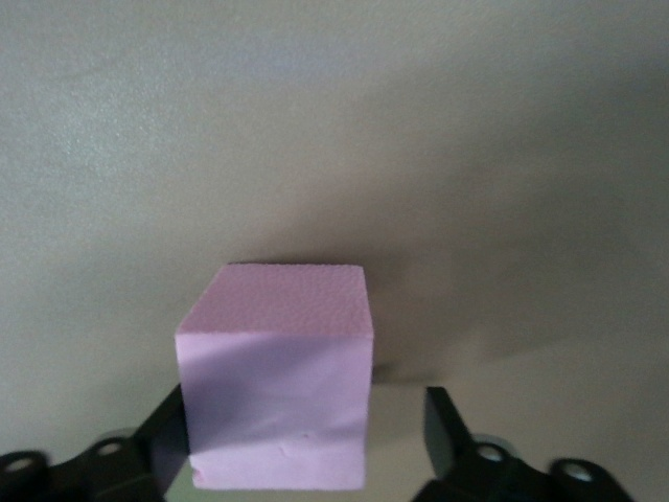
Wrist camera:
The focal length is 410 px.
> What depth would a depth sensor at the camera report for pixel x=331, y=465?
13.7 centimetres
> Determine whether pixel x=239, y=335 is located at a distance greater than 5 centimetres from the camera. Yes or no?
yes
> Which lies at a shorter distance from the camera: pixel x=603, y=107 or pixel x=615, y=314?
pixel x=603, y=107
